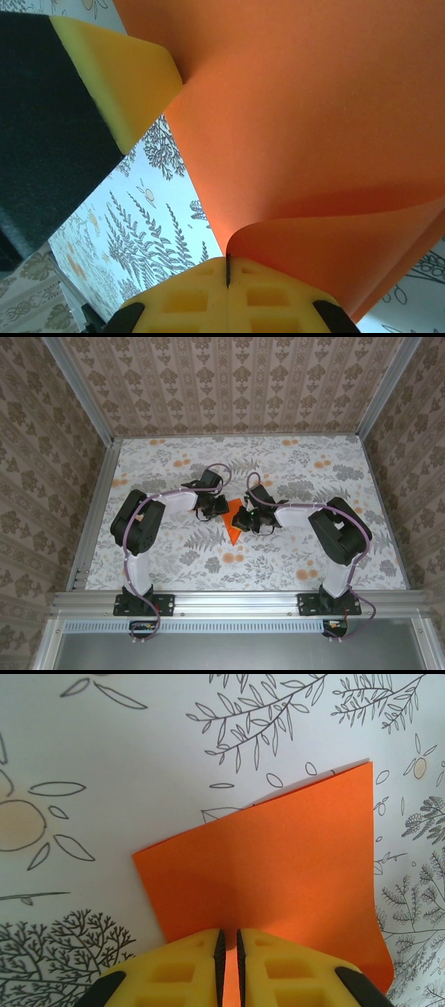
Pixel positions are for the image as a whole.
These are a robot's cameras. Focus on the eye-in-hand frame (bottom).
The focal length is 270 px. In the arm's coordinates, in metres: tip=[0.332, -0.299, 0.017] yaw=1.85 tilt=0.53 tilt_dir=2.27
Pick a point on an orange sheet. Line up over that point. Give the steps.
Orange sheet: at (278, 861)
Spot straight below the gripper: (228, 937)
Offset right in the image ~ 0.020 m
Offset up in the image ~ 0.026 m
Image right, in the arm's axes = (cos(yaw), sin(yaw)) = (cos(1.85), sin(1.85)) = (-0.276, 0.961)
Image up, in the arm's axes = (-sin(yaw), cos(yaw)) = (-0.961, -0.276)
Move = offset right * image right + offset up * image up = 0.020 * (-0.276, 0.961) + 0.026 * (-0.961, -0.276) = (-0.031, 0.012) m
New position = tip + move = (0.332, -0.299) + (-0.031, 0.012) = (0.301, -0.287) m
Distance to move = sqrt((-0.031)**2 + 0.012**2) = 0.033 m
Lined up before moving (within 0.02 m)? 0.033 >= 0.02, so no
